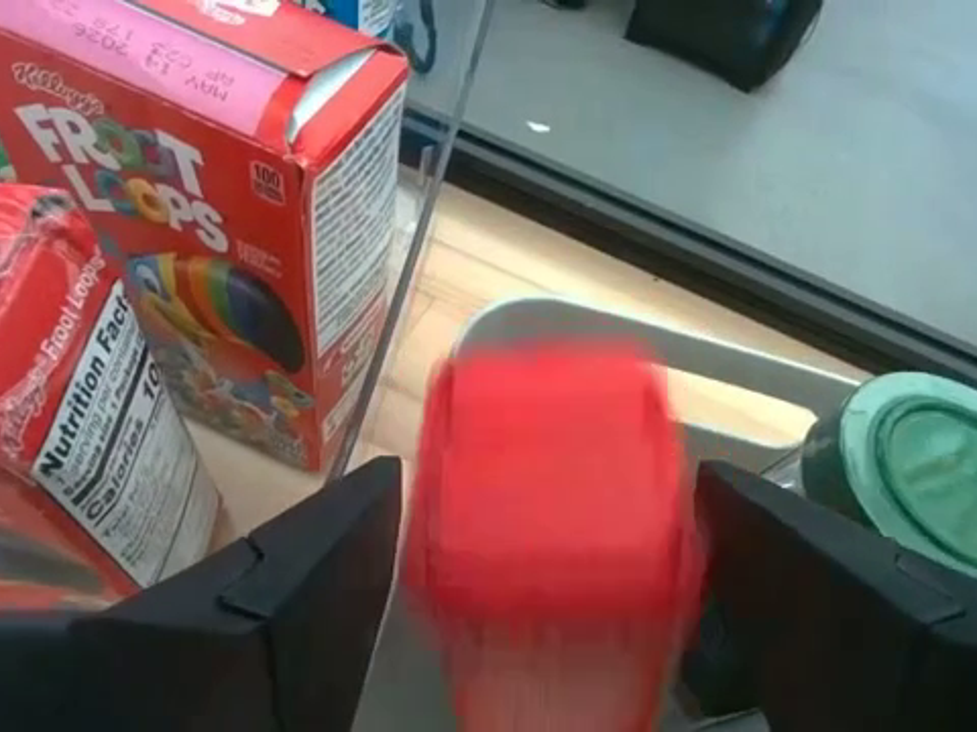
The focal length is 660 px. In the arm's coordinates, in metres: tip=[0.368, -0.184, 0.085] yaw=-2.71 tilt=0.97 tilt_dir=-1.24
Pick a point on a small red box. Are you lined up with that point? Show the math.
Small red box: pixel (556, 489)
Where the gripper would land if lowered vertically: (564, 481)
Offset right in the image ≈ -0.003 m
Offset up in the image ≈ -0.003 m
Image right, in the arm's axes = (cos(yaw), sin(yaw)) = (cos(-2.71), sin(-2.71)) = (-0.908, -0.418)
Image up, in the arm's axes = (-sin(yaw), cos(yaw)) = (0.418, -0.908)
Move = offset right × image right + offset up × image up = -0.003 × (-0.908, -0.418) + (-0.003) × (0.418, -0.908) = (0.001, 0.004) m
New position = tip + move = (0.368, -0.184) + (0.001, 0.004) = (0.369, -0.180) m
Distance to move = √(0.001² + 0.004²) = 0.004 m
Lined up (within 0.02 m)? 0.004 < 0.02, so yes
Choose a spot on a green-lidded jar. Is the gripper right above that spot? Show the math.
Green-lidded jar: pixel (953, 478)
Where the gripper would land if lowered vertically: (564, 481)
Offset right in the image ≈ 0.070 m
Offset up in the image ≈ 0.003 m
Image right, in the arm's axes = (cos(yaw), sin(yaw)) = (cos(-2.71), sin(-2.71)) = (-0.908, -0.418)
Image up, in the arm's axes = (-sin(yaw), cos(yaw)) = (0.418, -0.908)
Move = offset right × image right + offset up × image up = 0.070 × (-0.908, -0.418) + 0.003 × (0.418, -0.908) = (-0.062, -0.032) m
New position = tip + move = (0.368, -0.184) + (-0.062, -0.032) = (0.306, -0.216) m
Distance to move = √((-0.062)² + (-0.032)²) = 0.070 m
Lined up (within 0.02 m)? 0.070 ≥ 0.02, so no
